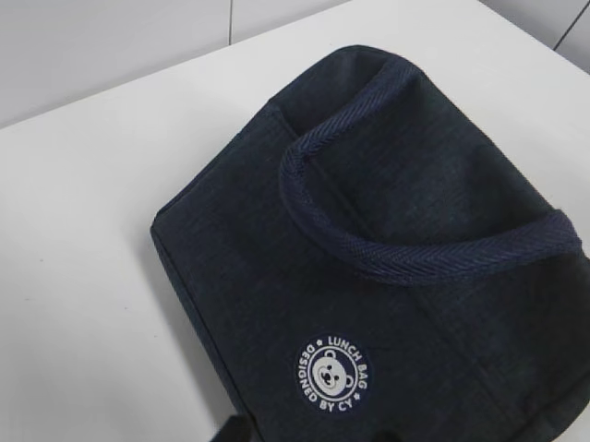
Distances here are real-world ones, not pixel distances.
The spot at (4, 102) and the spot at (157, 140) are 4.0 inches apart.
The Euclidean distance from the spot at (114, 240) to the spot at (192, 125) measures 4.0 inches.
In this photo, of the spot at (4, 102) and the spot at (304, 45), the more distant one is the spot at (304, 45).
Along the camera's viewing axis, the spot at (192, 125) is 12.7 inches out.
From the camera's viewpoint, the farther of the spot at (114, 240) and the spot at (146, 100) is the spot at (146, 100).
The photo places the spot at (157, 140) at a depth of 12.2 inches.
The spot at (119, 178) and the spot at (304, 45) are 7.5 inches apart.
